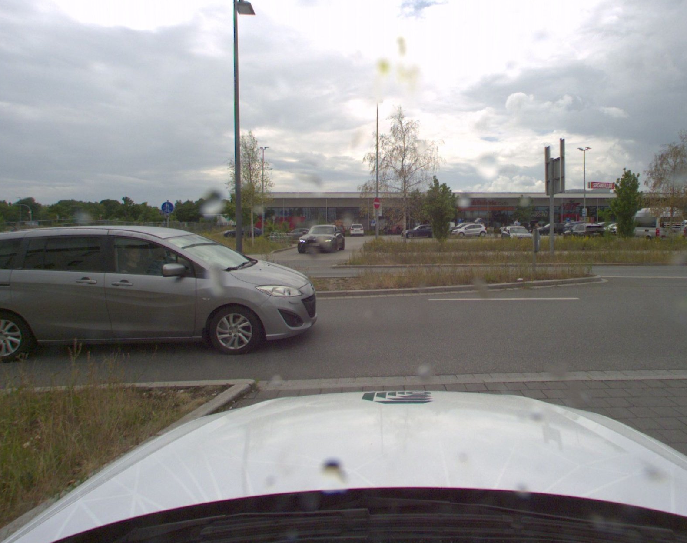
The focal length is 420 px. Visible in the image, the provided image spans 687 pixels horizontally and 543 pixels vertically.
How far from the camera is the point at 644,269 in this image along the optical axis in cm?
1278

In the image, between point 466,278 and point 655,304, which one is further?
point 466,278

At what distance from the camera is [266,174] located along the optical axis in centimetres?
2481

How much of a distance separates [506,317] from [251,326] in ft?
13.2

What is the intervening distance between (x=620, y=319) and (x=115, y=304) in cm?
723

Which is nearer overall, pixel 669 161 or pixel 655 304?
pixel 655 304

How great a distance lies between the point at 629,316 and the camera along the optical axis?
6.48 m

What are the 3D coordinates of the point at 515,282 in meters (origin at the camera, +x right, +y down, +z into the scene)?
(4.05, 0.26, 9.54)

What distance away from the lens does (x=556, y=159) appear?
51.4ft

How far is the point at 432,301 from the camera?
822cm

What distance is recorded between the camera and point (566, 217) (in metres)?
62.6

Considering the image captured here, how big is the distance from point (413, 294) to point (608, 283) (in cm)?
506

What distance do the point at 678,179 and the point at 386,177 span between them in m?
16.0

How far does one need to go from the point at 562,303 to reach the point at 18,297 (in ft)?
27.0

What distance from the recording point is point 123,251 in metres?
6.63

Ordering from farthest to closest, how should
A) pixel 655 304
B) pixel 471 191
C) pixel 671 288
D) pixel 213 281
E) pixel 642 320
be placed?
pixel 471 191 → pixel 671 288 → pixel 655 304 → pixel 642 320 → pixel 213 281

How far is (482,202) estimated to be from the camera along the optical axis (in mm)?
68517

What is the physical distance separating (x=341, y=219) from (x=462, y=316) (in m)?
62.4

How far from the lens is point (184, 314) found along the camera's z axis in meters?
5.56

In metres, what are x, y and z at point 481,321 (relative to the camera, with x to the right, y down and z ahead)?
(2.23, 0.78, 6.62)

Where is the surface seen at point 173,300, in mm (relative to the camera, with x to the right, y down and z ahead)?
(-2034, 327, 5474)

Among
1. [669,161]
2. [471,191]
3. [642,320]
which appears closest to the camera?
[642,320]

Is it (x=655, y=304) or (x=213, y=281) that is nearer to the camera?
(x=213, y=281)
